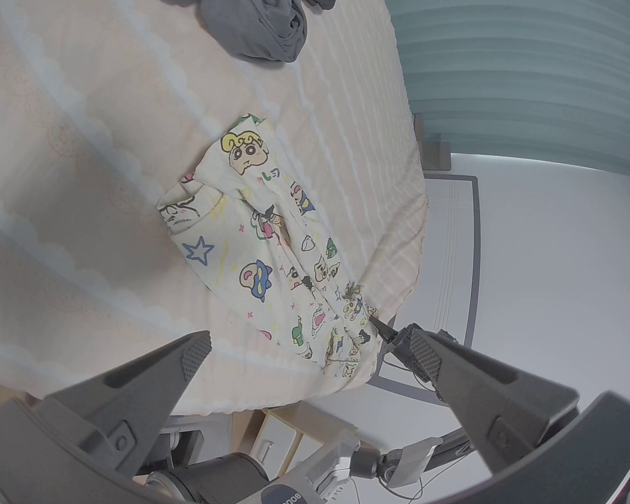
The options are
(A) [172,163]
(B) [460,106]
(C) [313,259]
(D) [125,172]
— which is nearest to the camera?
(D) [125,172]

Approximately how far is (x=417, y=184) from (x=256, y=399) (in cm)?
107.1

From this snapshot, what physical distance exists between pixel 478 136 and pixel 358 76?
1.59m

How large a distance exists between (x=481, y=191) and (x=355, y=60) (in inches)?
55.82

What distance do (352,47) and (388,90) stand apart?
35.0cm

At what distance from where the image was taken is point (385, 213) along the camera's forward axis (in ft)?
2.30

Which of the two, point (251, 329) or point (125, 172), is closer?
point (125, 172)

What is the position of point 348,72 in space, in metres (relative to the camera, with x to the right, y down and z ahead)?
(0.072, -0.366, 0.350)

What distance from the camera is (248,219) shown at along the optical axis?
198 millimetres

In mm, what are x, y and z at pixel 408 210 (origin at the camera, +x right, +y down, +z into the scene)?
(396, -171, 856)

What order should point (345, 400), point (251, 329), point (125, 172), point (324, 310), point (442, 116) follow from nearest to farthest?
point (125, 172)
point (251, 329)
point (324, 310)
point (345, 400)
point (442, 116)

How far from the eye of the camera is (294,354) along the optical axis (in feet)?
1.11

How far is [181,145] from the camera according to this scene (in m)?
0.14

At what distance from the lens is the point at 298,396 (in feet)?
1.29

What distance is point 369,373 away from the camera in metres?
0.91

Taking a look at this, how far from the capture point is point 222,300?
0.657ft

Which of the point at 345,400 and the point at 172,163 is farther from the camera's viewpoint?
the point at 345,400

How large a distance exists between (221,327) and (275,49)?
283 mm

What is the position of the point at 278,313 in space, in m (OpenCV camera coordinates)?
(-0.045, 0.076, 0.262)

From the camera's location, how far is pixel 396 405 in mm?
942

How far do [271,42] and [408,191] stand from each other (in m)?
0.91

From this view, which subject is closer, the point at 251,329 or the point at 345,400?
the point at 251,329

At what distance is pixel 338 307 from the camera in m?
0.39
